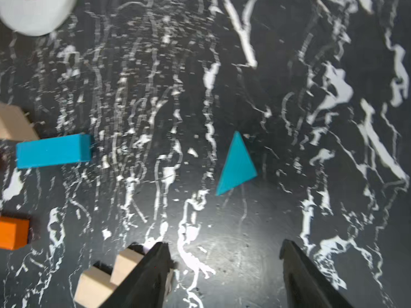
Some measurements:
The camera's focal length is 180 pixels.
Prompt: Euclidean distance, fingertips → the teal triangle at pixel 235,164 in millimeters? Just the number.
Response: 74

